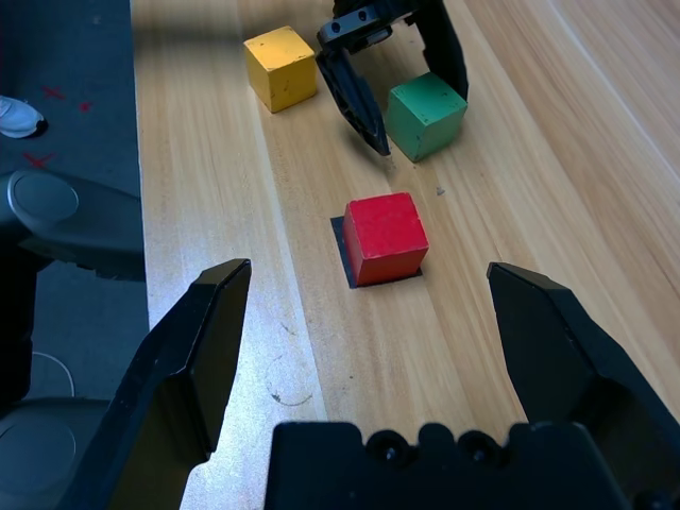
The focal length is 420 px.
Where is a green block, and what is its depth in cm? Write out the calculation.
Location: (426, 111)
Endpoints: (393, 141), (451, 88)
Size in pixels = √((451 − 393)² + (141 − 88)²) = 79 px
Actual size ≈ 5.5 cm
Distance = focal length × actual size ÷ size in pixels = 420 × 5.5 ÷ 79 = 29.2 cm
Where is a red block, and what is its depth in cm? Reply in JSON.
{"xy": [386, 239], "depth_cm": 24.0}
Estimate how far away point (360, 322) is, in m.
0.26
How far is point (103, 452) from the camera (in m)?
0.06
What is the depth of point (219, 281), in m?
0.10
